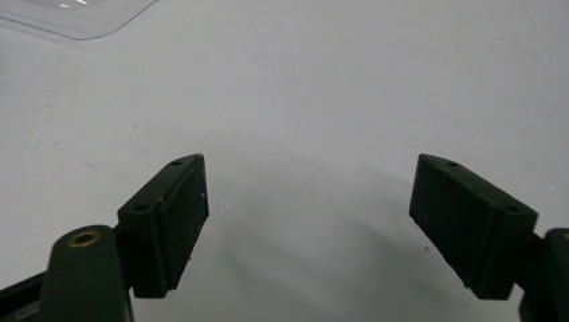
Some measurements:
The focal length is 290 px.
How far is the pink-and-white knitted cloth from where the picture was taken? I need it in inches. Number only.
can't see any pink-and-white knitted cloth
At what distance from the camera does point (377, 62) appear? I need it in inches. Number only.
7.3
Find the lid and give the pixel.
(73, 18)
